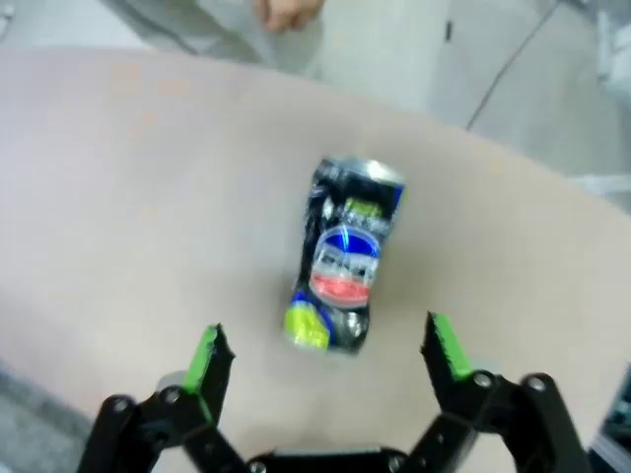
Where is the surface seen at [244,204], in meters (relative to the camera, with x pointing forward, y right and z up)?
(0.212, -0.039, 0.026)

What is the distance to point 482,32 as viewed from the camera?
2.810 feet

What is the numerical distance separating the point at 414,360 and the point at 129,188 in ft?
0.706

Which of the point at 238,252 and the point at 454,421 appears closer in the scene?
the point at 454,421

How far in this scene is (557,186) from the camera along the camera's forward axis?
19.7 cm

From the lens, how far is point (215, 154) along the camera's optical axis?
0.684ft

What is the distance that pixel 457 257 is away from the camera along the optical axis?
211mm

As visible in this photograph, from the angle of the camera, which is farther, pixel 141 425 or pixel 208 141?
pixel 208 141

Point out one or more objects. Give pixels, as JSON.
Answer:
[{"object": "crushed can", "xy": [345, 256]}]

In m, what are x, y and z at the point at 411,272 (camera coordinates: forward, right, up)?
(0.217, 0.063, -0.016)

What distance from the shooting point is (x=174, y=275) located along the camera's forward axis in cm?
21.7

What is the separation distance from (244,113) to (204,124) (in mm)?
25

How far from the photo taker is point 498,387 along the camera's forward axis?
0.091 metres

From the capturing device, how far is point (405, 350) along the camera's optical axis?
22.0 centimetres

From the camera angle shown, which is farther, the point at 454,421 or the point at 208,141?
the point at 208,141

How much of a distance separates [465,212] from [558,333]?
0.359 ft

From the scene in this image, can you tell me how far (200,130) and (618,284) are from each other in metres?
0.310

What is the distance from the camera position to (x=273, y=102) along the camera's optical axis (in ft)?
0.671
